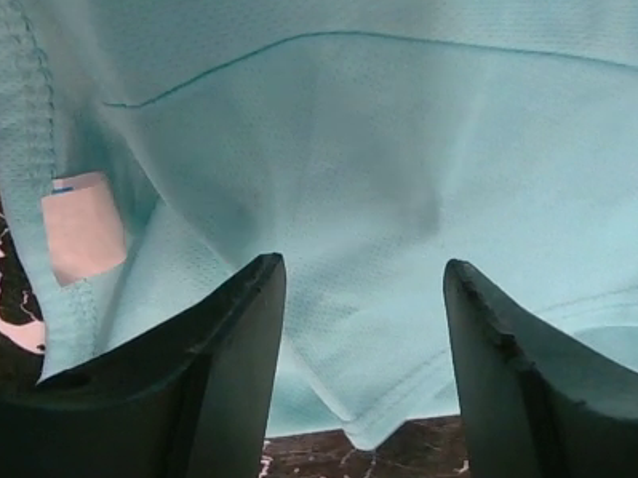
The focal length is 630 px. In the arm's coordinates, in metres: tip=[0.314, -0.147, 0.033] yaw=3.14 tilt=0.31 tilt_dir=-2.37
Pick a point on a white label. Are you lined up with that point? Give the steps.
White label: at (79, 211)
Spot straight below the gripper: (352, 236)
Error right in the picture ~ -0.059 m
Error up in the picture ~ 0.024 m
Picture right, in the arm's axes = (cos(yaw), sin(yaw)) = (cos(3.14), sin(3.14)) = (-1.000, 0.002)
Picture up, in the arm's axes = (-sin(yaw), cos(yaw)) = (-0.002, -1.000)
Move = error right * picture right + error up * picture up = -0.059 * (-1.000, 0.002) + 0.024 * (-0.002, -1.000) = (0.059, -0.024) m
Goal = tip + move = (0.314, -0.147) + (0.059, -0.024) = (0.373, -0.171) m
Distance to move = sqrt(0.059**2 + (-0.024)**2) = 0.064 m
Lined up (within 0.02 m)? 0.064 >= 0.02, so no
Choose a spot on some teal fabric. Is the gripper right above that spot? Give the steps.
Teal fabric: at (552, 43)
Spot straight below the gripper: (352, 236)
Error right in the picture ~ 0.045 m
Error up in the picture ~ 0.050 m
Picture right, in the arm's axes = (cos(yaw), sin(yaw)) = (cos(3.14), sin(3.14)) = (-1.000, 0.002)
Picture up, in the arm's axes = (-sin(yaw), cos(yaw)) = (-0.002, -1.000)
Move = error right * picture right + error up * picture up = 0.045 * (-1.000, 0.002) + 0.050 * (-0.002, -1.000) = (-0.045, -0.050) m
Goal = tip + move = (0.314, -0.147) + (-0.045, -0.050) = (0.269, -0.197) m
Distance to move = sqrt((-0.045)**2 + (-0.050)**2) = 0.067 m
Lined up (within 0.02 m)? 0.067 >= 0.02, so no
